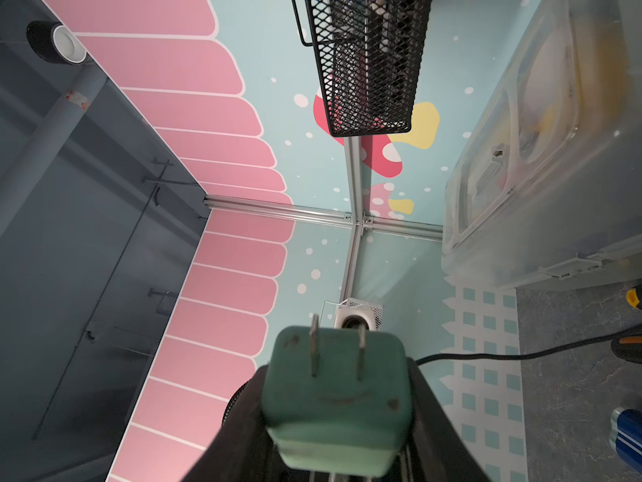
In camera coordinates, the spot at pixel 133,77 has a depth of 55 cm.
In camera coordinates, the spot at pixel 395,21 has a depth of 19 cm.
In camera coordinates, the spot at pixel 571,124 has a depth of 18 cm.
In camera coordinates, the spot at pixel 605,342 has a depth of 38 cm.
